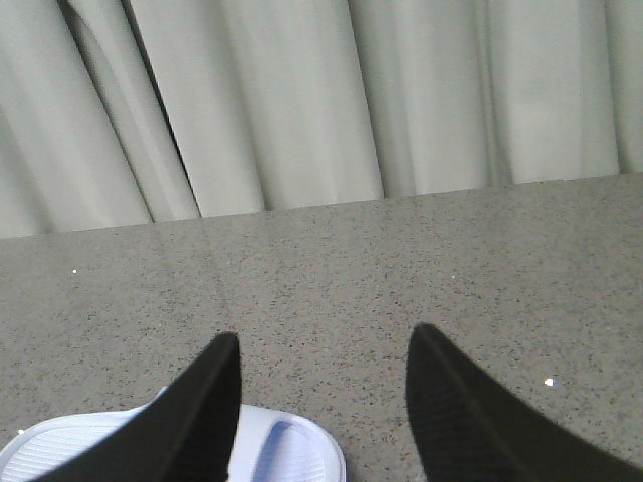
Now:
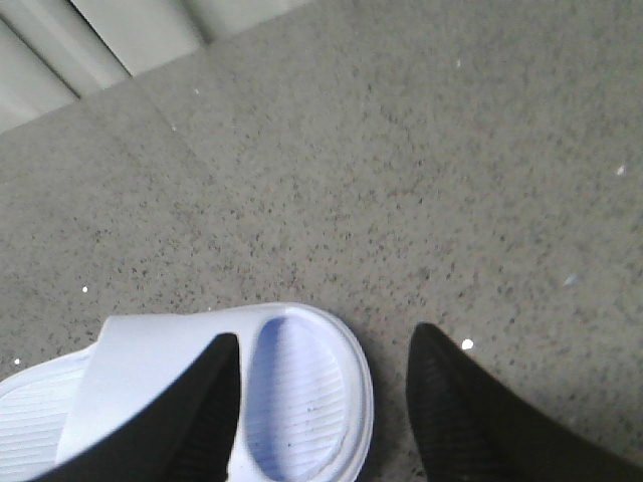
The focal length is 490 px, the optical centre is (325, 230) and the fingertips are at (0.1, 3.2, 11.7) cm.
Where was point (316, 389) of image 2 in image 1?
[302, 480]
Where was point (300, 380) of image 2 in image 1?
[291, 473]
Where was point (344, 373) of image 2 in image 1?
[326, 470]
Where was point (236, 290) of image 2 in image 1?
[251, 400]
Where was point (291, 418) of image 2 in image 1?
out of view
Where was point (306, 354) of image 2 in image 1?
[300, 455]
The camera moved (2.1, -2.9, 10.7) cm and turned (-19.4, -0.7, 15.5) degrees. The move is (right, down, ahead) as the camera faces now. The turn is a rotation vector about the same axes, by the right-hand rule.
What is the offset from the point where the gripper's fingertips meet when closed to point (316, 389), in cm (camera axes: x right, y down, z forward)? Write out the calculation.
Match in image 1: (302, 480)
Lens distortion: small
Without the rotation = (302, 480) rotated by (19.4, 0.7, -15.5) degrees = (350, 294)
Shift in y = 294 - 389 = -95 px
Pixels from centre = 294 - 230 = 64 px
Depth = (focal length * move down - pixels from centre * move ahead) / shift = (490 * (-2.9) - 64 * 10.7) / (-95) = (-1421 - 684.8) / (-95) = -2105.8 / (-95) = 22.2 cm
Right of the camera = (x - centre x) * depth / focal length = (316 - 325) * 22.2 / 490 = -0.4 cm
Down from the camera = (y - centre y) * depth / focal length = (389 - 230) * 22.2 / 490 = 7.2 cm
Offset = (right, down, depth) - fingertips = (-0.4, 7.2, 22.2) - (0.1, 3.2, 11.7) = (-0.5, 4.0, 10.5) cm
Would the fingertips close on that exact spot? no
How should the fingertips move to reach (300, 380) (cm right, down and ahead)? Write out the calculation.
Match in image 1: (291, 473)
Lens distortion: small
Without the rotation = (291, 473) rotated by (19.4, 0.7, -15.5) degrees = (339, 291)
Shift in y = 291 - 380 = -89 px
Pixels from centre = 291 - 230 = 61 px
Depth = (focal length * move down - pixels from centre * move ahead) / shift = (490 * (-2.9) - 61 * 10.7) / (-89) = (-1421 - 652.7) / (-89) = -2073.7 / (-89) = 23.3 cm
Right of the camera = (x - centre x) * depth / focal length = (300 - 325) * 23.3 / 490 = -1.2 cm
Down from the camera = (y - centre y) * depth / focal length = (380 - 230) * 23.3 / 490 = 7.1 cm
Offset = (right, down, depth) - fingertips = (-1.2, 7.1, 23.3) - (0.1, 3.2, 11.7) = (-1.3, 3.9, 11.6) cm
Would the fingertips close on that exact spot? no
